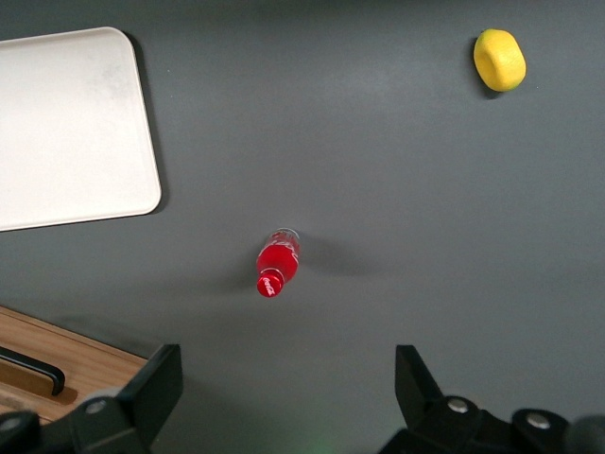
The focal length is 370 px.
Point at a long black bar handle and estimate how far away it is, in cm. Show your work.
Position in the image: (53, 373)
Edge pixels: (7, 348), (64, 387)
Span in the image = √((64 - 7)² + (387 - 348)²) = 69 px
Actual span ≈ 9.8 cm
Depth = focal length · actual span / span in the image = 370 · 9.8 / 69 = 52.6 cm
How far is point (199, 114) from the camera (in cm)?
53.3
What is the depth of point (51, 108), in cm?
53.5
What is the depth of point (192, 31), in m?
0.510
